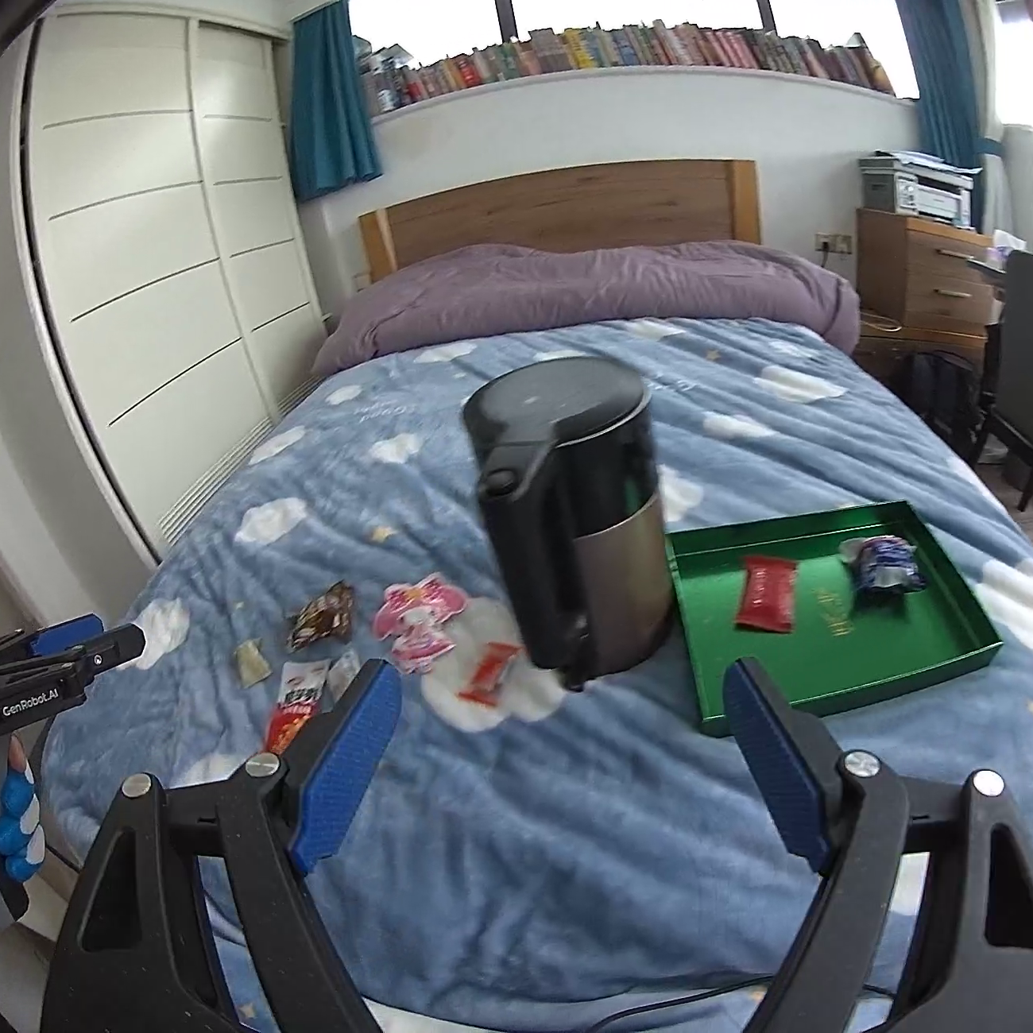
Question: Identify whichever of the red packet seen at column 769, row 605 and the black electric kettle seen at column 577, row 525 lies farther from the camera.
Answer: red packet

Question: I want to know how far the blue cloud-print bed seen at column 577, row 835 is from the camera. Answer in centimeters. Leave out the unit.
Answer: 29.2

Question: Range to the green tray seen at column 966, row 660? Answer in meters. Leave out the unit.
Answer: 0.304

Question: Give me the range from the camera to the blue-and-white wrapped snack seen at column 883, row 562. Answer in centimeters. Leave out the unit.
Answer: 39.1

